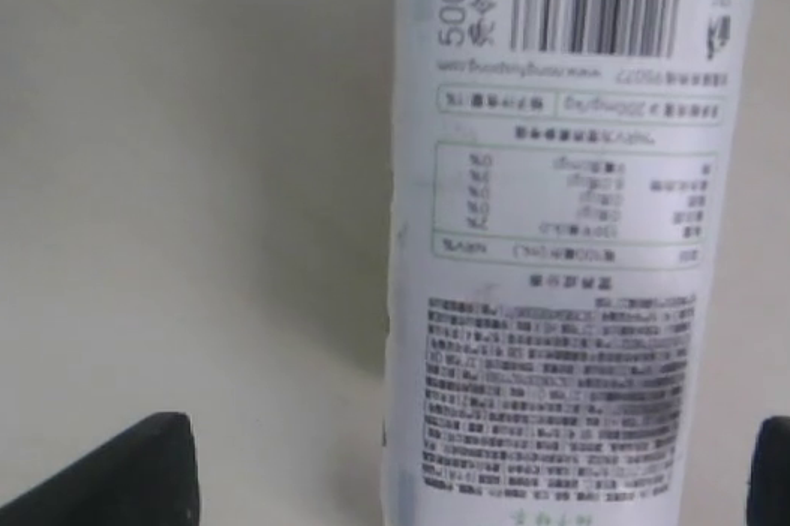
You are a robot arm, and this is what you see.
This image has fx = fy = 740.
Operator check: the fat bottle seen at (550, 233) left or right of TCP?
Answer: To reach the fat bottle seen at (550, 233), the hand has to go right.
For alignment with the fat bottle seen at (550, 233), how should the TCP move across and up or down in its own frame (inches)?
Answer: To center the fat bottle seen at (550, 233) on the tool axis, the gripper moves 0.4 in to the right and 1.4 in up.
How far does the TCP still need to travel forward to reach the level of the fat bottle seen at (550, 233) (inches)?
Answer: In the pointing direction, the distance still to close between the jaws and the fat bottle seen at (550, 233) is 0.5 in.
